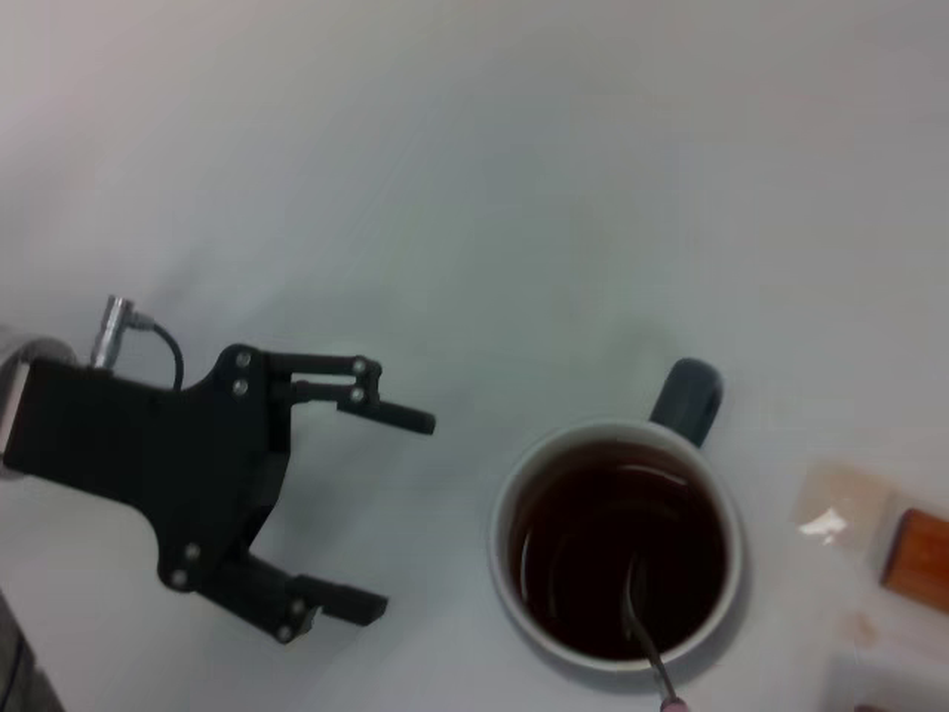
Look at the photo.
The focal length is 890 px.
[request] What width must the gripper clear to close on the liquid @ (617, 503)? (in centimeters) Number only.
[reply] 8.4
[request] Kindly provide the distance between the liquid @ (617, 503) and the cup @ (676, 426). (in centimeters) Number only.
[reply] 4.0
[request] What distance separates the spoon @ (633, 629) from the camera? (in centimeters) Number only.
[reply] 34.5
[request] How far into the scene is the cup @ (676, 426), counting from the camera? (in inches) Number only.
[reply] 14.2
